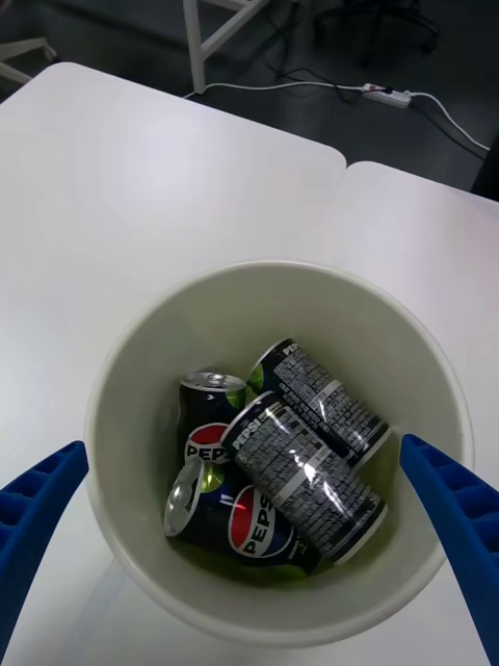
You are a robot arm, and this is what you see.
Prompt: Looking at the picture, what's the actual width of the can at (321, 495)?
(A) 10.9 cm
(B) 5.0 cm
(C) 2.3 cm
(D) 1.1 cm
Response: B

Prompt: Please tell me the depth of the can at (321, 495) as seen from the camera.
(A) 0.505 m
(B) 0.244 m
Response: B

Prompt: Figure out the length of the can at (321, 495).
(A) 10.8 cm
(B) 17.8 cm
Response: A

